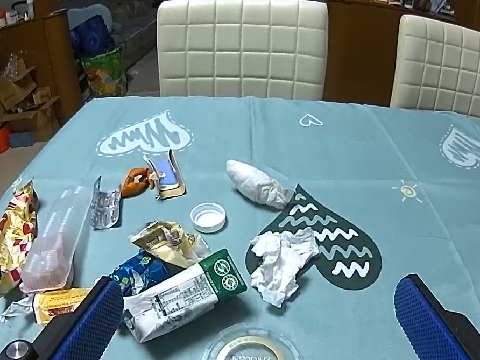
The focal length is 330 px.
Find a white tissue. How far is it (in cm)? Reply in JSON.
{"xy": [254, 183], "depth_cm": 39.0}
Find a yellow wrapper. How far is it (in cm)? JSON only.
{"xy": [18, 225], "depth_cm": 35.2}
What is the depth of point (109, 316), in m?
0.096
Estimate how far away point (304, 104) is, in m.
0.659
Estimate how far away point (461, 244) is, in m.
0.362
